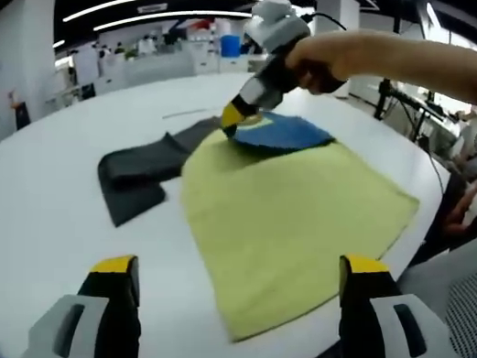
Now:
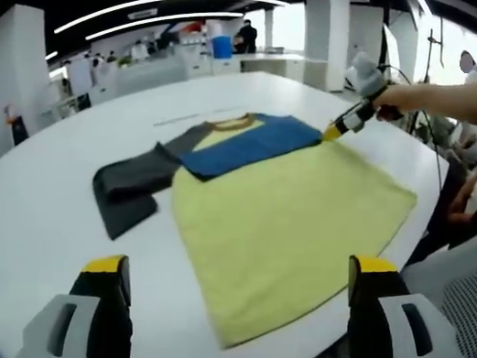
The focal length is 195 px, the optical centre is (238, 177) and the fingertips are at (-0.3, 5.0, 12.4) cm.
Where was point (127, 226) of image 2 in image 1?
[134, 213]
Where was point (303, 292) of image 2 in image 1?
[308, 288]
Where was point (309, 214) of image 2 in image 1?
[316, 212]
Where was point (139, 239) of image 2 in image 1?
[146, 227]
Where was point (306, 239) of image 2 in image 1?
[312, 236]
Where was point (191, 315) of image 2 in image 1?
[200, 306]
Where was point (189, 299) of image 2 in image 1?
[197, 290]
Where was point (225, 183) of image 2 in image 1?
[234, 177]
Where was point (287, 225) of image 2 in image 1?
[294, 222]
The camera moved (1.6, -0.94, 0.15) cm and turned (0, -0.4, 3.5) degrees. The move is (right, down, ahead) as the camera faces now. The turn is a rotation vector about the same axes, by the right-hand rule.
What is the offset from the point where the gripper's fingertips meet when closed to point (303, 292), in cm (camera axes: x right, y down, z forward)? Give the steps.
In image 1: (308, 288)
Lens distortion: too large to triangulate
Depth by eye ~ 16.4 cm
Right of the camera ~ 6.6 cm
Down from the camera ~ 11.6 cm
Offset = (right, down, depth) - fingertips = (6.6, 11.6, 16.4) - (-0.3, 5.0, 12.4) = (6.9, 6.6, 4.0) cm
Is that point where the fingertips would close? no
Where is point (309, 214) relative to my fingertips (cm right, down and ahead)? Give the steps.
In image 1: (316, 212)
Lens distortion: too large to triangulate
Depth by eye ~ 25.0 cm
Right of the camera ~ 9.8 cm
Down from the camera ~ 5.1 cm
Offset = (right, down, depth) - fingertips = (9.8, 5.1, 25.0) - (-0.3, 5.0, 12.4) = (10.1, 0.1, 12.6) cm
Is that point where the fingertips would close? no
